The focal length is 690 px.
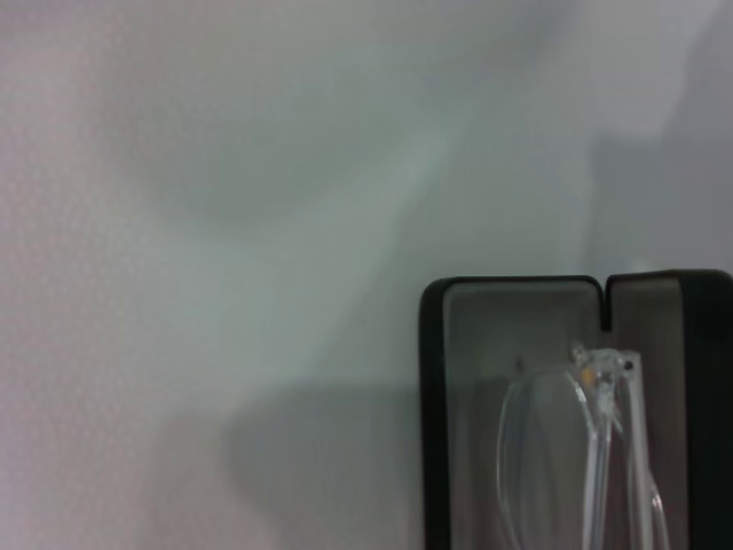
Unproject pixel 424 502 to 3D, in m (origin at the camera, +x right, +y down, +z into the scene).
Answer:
(0.017, 0.076, 0.234)

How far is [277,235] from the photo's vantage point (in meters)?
0.219

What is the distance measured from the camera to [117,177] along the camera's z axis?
0.202m

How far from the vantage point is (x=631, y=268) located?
0.895 feet

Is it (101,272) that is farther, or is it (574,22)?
(574,22)

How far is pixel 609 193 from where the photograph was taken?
27.1 centimetres

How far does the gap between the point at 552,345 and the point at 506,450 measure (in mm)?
40

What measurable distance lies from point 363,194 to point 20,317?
10.8 cm

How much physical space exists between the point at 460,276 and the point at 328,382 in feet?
0.196

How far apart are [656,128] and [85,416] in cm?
23.4

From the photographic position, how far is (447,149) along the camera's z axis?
0.243m

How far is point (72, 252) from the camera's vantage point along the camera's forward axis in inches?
7.73

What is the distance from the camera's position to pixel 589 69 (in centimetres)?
26.9

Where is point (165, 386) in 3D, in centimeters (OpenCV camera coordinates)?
(-6.1, 3.2, 20.5)

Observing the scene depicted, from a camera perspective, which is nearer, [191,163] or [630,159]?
[191,163]

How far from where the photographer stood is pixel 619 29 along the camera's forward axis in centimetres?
27.5

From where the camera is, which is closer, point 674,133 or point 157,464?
point 157,464
